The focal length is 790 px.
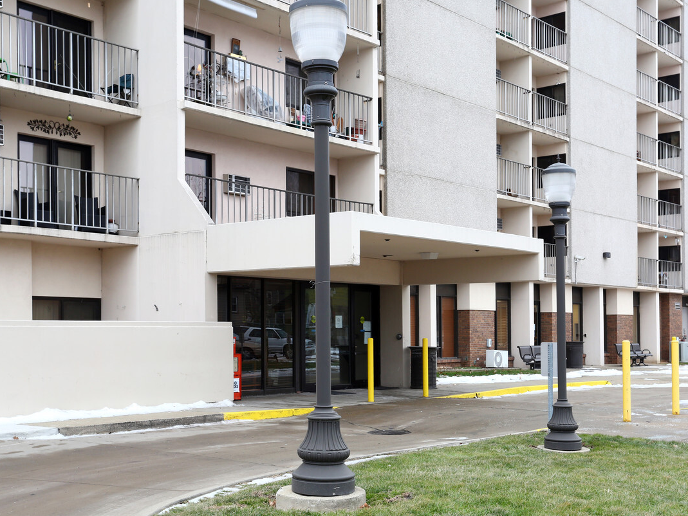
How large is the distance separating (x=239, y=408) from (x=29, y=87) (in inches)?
296

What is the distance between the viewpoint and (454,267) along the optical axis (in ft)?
67.8

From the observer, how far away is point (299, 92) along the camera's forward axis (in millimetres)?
21339

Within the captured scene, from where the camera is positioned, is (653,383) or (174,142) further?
(653,383)

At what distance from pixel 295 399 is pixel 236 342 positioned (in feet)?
6.07

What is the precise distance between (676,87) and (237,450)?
3866 centimetres

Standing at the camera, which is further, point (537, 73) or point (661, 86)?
point (661, 86)

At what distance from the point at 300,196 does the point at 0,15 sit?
8553 mm

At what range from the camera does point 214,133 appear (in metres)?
19.1

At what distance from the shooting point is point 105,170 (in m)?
18.4

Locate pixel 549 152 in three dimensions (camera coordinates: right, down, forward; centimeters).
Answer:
(893, -459, 3410)

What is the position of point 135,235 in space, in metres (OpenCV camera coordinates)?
(-4.73, -0.50, 17.82)

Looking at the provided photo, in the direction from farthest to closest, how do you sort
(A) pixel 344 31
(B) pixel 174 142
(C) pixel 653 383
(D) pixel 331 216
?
(C) pixel 653 383, (B) pixel 174 142, (D) pixel 331 216, (A) pixel 344 31

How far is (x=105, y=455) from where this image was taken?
1033 cm

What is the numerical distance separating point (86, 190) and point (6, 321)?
522cm

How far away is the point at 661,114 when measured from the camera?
1594 inches

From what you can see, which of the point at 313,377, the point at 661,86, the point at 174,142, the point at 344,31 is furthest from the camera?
the point at 661,86

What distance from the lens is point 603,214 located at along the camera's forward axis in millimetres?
34950

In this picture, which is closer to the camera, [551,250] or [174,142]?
[174,142]

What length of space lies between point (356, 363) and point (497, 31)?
50.9ft

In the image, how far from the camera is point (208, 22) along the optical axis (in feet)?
63.1

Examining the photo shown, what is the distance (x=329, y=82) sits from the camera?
752 cm

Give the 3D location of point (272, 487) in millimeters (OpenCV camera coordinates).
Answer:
(-711, 2283, 7825)
